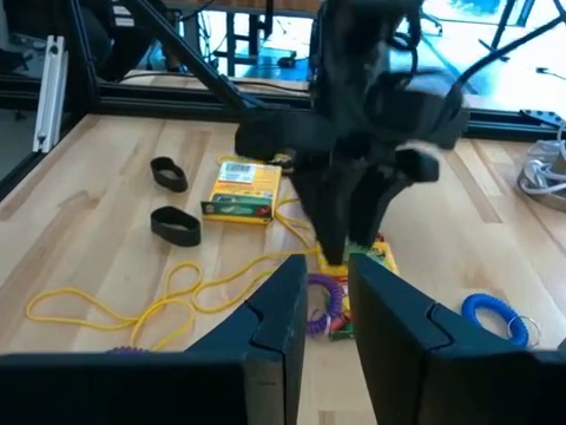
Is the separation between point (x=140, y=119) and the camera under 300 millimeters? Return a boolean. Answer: false
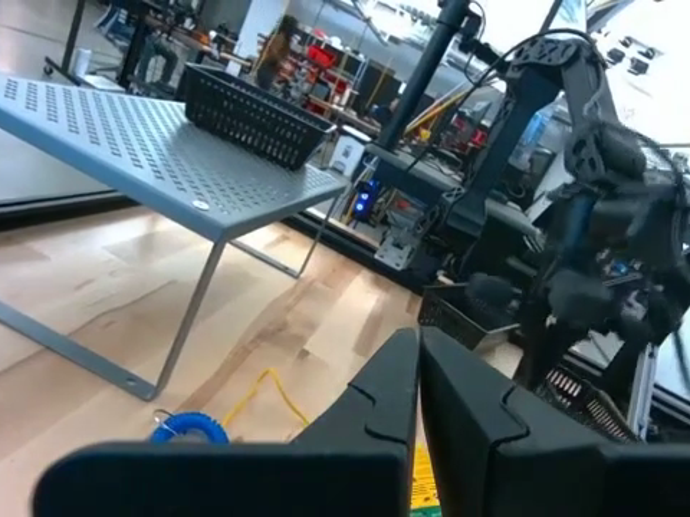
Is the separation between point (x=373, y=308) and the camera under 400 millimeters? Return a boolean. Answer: false
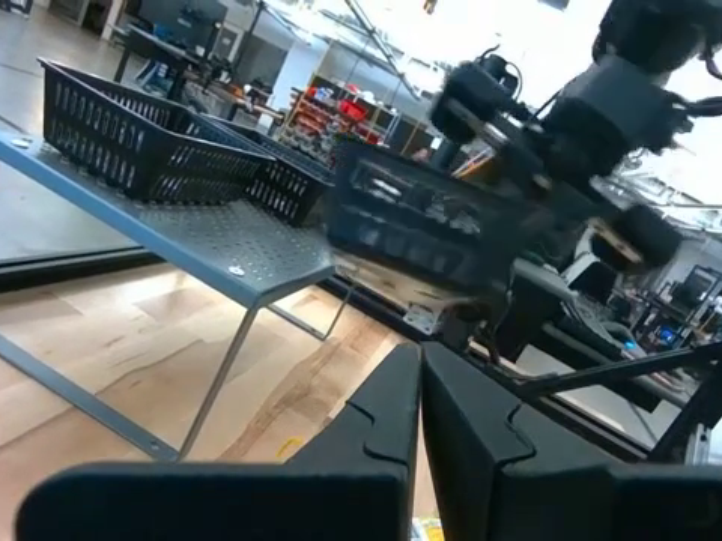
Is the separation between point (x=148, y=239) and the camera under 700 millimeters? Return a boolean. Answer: true
